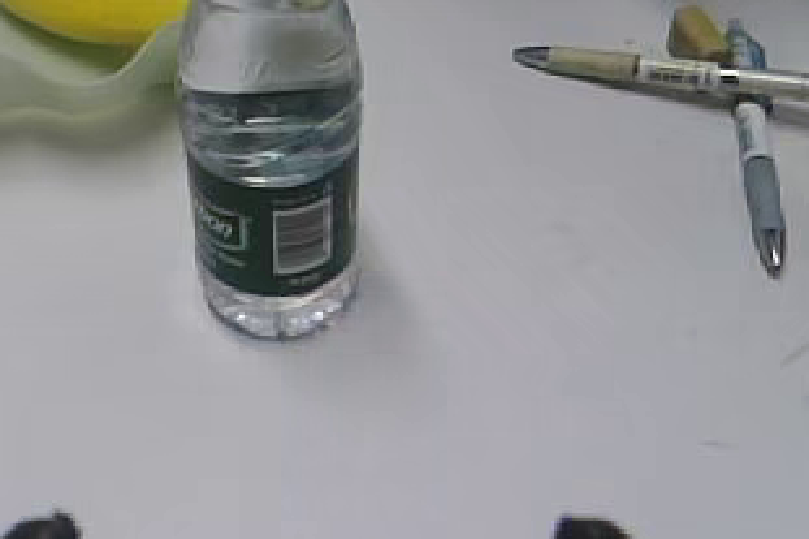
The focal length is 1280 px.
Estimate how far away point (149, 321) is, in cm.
46.0
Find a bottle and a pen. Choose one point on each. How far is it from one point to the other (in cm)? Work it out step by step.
Bottle: pixel (266, 53), depth ≈ 36.9 cm
Pen: pixel (607, 66), depth ≈ 53.7 cm
Offset across the image ≈ 14.3 cm
Depth offset = 53.7 - 36.9 = 16.8 cm
Distance = √(offset across the image² + depth offset²) = √(14.3² + 16.8²) = 22.1 cm
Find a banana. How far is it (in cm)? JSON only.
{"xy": [92, 1], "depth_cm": 53.7}
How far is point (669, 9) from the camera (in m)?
0.577
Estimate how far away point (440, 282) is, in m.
0.469
